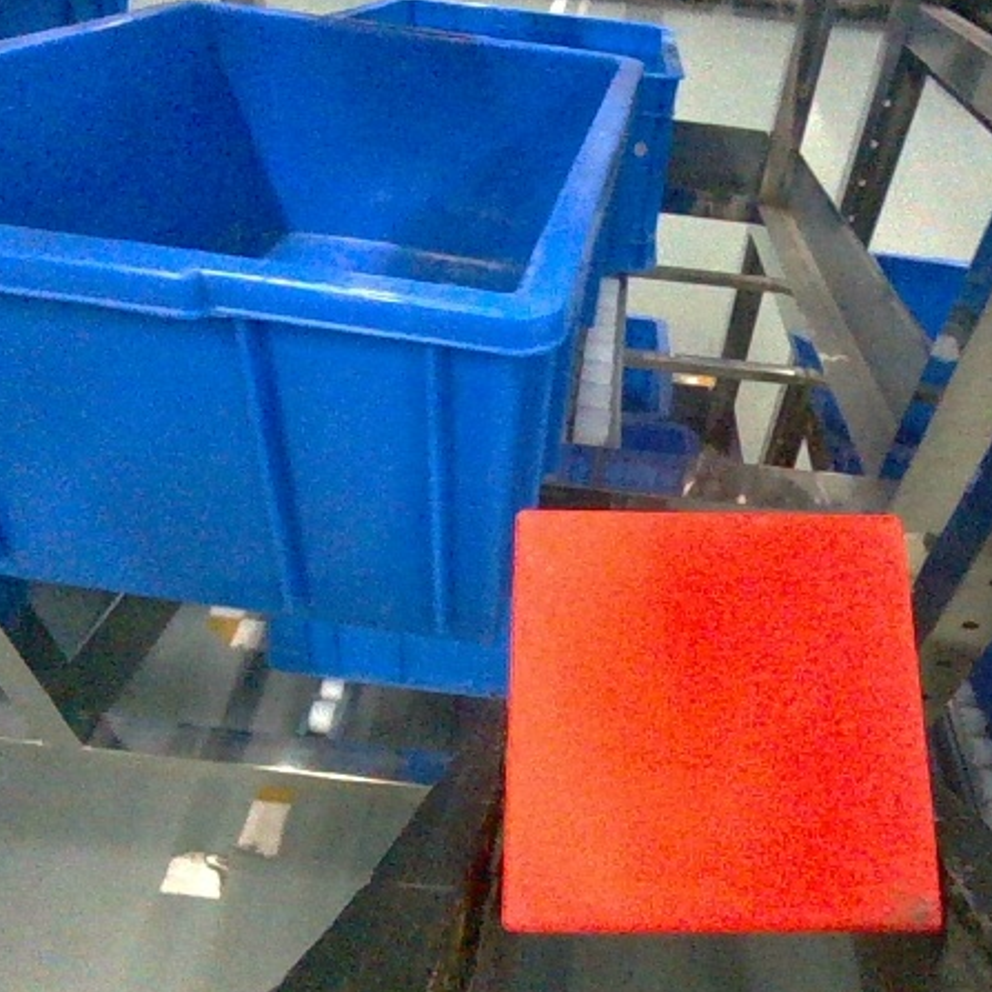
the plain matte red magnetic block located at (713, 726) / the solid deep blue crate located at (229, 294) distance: 254 millimeters
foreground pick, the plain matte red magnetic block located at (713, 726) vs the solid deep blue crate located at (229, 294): The plain matte red magnetic block
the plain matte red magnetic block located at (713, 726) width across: 34 millimeters
